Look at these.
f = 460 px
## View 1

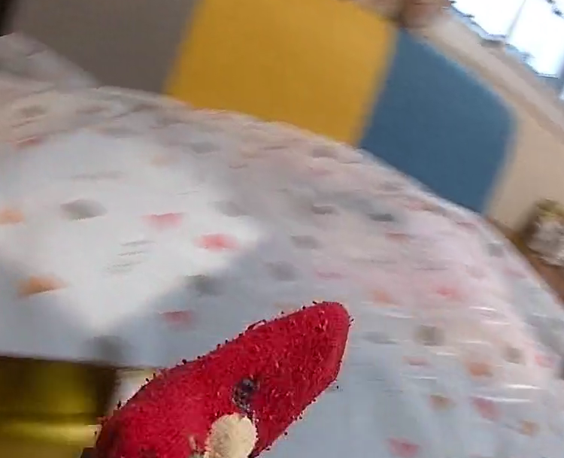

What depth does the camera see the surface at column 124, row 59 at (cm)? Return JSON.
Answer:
{"result_cm": 83.8}
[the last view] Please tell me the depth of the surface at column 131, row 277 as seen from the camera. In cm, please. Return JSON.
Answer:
{"result_cm": 39.3}
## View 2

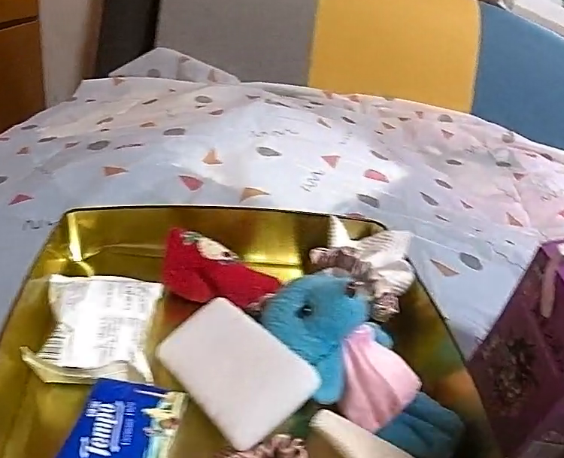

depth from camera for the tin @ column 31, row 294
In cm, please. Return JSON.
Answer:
{"result_cm": 27.3}
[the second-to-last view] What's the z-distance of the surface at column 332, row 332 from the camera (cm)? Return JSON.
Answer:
{"result_cm": 13.1}
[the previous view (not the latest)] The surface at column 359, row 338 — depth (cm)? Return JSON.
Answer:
{"result_cm": 50.2}
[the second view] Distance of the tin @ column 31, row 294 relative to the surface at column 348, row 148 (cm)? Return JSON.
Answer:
{"result_cm": 50.6}
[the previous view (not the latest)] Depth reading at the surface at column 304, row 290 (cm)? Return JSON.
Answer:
{"result_cm": 53.5}
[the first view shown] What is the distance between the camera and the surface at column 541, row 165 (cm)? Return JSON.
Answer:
{"result_cm": 131.8}
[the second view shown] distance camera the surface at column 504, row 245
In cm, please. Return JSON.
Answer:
{"result_cm": 57.3}
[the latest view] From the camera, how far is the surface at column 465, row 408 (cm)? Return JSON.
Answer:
{"result_cm": 24.9}
